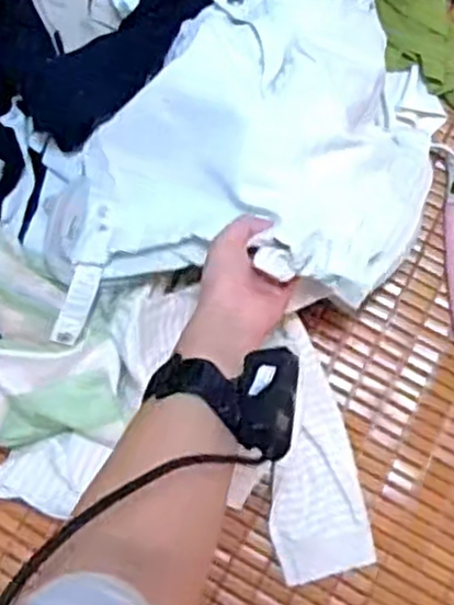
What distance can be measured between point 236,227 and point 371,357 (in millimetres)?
272

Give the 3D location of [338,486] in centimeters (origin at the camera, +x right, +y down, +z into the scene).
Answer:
(10.9, 17.2, 77.4)

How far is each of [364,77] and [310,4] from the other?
87mm

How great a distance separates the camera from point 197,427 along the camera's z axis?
49.1cm

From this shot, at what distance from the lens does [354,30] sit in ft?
2.390

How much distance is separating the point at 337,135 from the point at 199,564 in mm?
385

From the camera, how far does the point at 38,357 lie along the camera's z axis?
2.394ft

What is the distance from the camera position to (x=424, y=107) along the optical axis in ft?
2.757

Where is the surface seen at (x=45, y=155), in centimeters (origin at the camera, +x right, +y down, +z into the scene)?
(-18.8, -15.5, 81.1)

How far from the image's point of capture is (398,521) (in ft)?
2.587

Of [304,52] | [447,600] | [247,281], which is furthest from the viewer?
[447,600]

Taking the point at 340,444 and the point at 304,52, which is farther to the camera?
the point at 340,444

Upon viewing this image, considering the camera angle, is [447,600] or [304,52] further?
[447,600]

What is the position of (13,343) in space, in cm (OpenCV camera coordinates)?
(-20.1, 3.5, 77.7)

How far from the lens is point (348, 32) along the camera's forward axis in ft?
2.362

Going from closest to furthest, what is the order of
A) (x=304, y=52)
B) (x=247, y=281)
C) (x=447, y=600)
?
(x=247, y=281) < (x=304, y=52) < (x=447, y=600)

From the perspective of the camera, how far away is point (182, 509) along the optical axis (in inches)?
17.20

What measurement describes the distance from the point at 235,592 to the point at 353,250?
0.345 m

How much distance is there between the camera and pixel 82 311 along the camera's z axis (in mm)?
756

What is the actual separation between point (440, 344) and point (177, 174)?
1.089 feet

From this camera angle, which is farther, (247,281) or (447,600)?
(447,600)

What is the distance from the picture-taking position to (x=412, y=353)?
0.817 meters

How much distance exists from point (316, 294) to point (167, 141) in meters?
0.203
